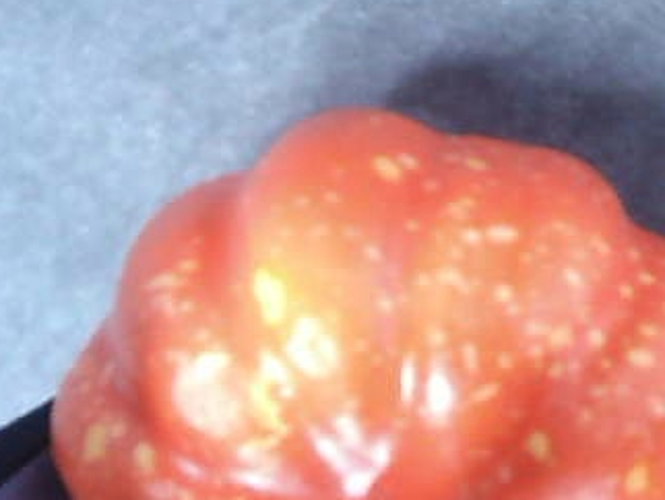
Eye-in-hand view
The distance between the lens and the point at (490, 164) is 9.3 centimeters.
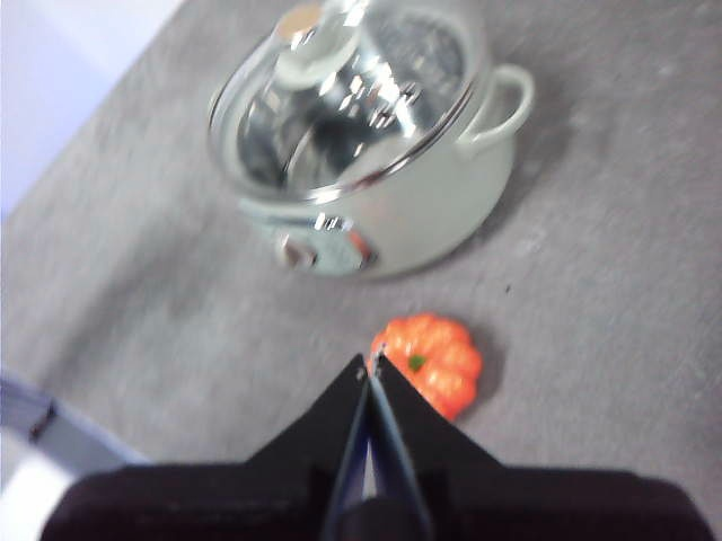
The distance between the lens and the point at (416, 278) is 45.2 centimeters.
